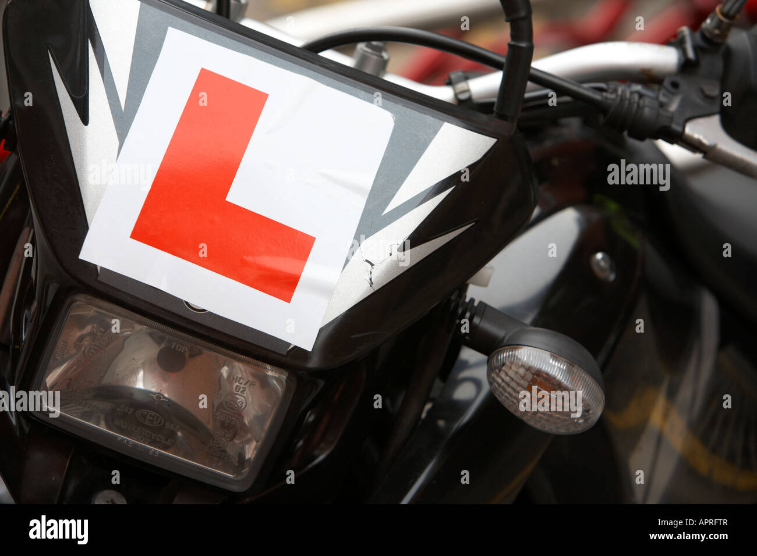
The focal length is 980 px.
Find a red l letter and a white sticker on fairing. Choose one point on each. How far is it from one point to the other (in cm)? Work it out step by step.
Red l letter: pixel (206, 193), depth ≈ 53.6 cm
White sticker on fairing: pixel (239, 188), depth ≈ 53.6 cm
Difference in the image plane ≈ 1.8 cm
Depth difference = 53.6 - 53.6 = 0.0 cm
Straight-line distance = sqrt(difference in the image plane^2 + depth difference^2) = sqrt(1.8^2 + 0.0^2) = 1.8 cm
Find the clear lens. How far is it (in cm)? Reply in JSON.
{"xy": [162, 394], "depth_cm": 55.2}
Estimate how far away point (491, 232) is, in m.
0.557
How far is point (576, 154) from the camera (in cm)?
74.2
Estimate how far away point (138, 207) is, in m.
0.535
